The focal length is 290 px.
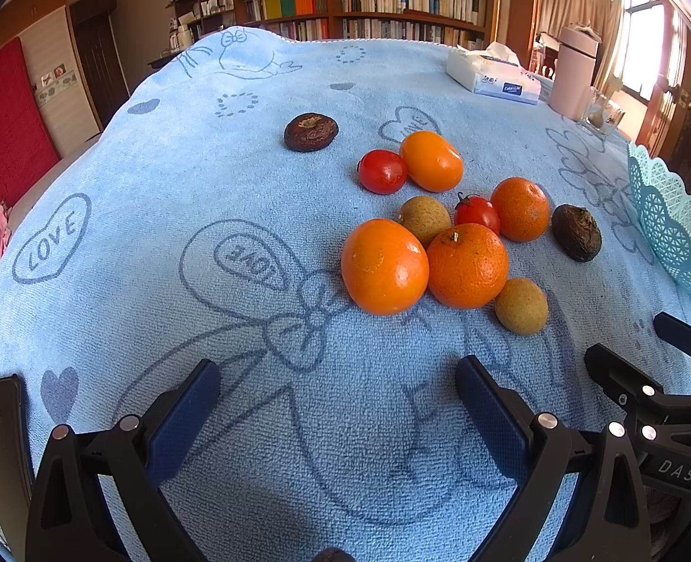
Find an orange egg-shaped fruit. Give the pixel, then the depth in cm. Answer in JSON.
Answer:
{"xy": [431, 160], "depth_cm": 15.8}

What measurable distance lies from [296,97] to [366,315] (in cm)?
26.5

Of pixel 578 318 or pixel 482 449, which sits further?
pixel 578 318

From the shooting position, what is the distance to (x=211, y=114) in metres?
0.24

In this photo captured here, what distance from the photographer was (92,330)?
0.11m

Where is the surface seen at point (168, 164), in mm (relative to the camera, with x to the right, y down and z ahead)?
(-139, -92, 184)

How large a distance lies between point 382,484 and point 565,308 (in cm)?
12.9

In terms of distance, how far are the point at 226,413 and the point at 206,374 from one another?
1.8cm

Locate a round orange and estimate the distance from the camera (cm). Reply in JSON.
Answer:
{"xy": [520, 208], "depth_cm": 13.5}

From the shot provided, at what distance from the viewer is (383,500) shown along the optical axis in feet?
0.26

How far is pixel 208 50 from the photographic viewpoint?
0.858 feet

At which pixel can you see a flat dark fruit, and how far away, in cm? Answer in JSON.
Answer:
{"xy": [311, 131], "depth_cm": 19.1}

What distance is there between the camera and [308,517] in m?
0.07

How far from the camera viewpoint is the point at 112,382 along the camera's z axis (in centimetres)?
9.6

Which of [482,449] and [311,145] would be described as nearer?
[482,449]

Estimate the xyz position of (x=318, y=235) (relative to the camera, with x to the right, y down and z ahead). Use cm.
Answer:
(-1.5, -2.4, 15.3)

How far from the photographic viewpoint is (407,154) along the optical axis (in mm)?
165

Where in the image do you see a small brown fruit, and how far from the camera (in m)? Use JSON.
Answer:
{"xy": [522, 305], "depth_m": 0.109}

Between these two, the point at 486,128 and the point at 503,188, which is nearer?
the point at 503,188

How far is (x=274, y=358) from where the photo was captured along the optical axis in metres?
0.11

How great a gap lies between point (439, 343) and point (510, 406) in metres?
0.05
